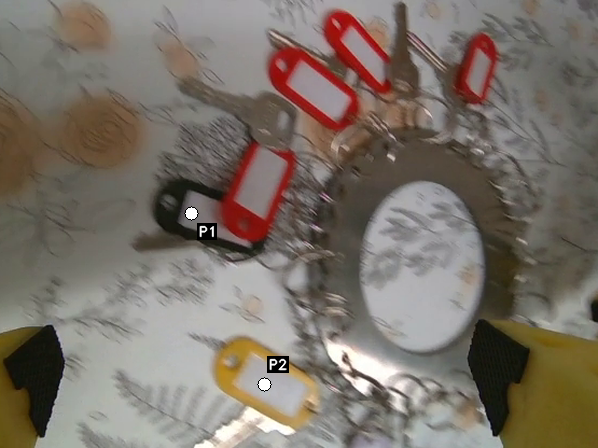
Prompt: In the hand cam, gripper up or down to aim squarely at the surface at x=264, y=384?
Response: down

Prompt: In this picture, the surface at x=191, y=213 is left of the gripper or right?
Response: left

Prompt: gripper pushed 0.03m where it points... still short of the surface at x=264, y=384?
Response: yes

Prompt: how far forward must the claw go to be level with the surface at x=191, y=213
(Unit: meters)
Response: around 0.07m

